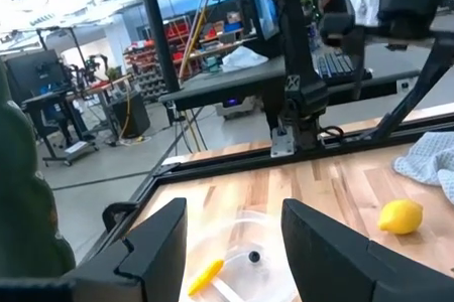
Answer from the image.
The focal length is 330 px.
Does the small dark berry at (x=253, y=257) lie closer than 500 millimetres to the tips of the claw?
Yes
